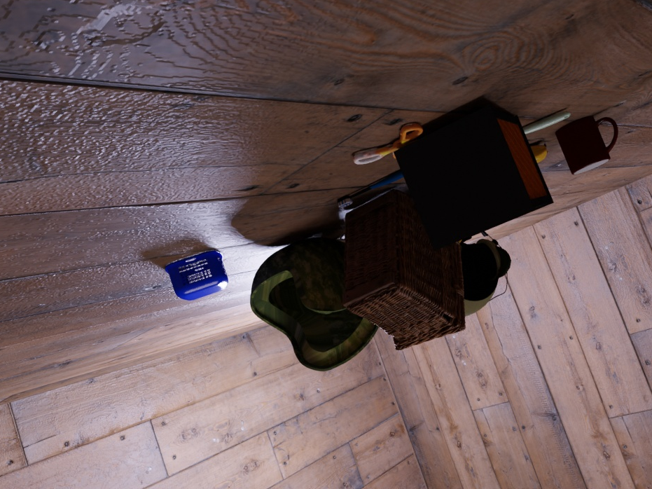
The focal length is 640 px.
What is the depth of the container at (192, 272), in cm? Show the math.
Opposite edges: (171, 284), (224, 267)
Real size ≈ 9.6 cm
Size in pixels = √((224 - 171)² + (284 - 267)²) = 56 px
Depth = focal length × real size / size in pixels = 640 × 9.6 / 56 = 109.7 cm
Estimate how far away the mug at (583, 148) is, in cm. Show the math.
Opposite edges: (561, 150), (618, 127)
Real size ≈ 11.0 cm
Size in pixels = √((618 - 561)² + (150 - 127)²) = 61 px
Depth = focal length × real size / size in pixels = 640 × 11.0 / 61 = 115.4 cm
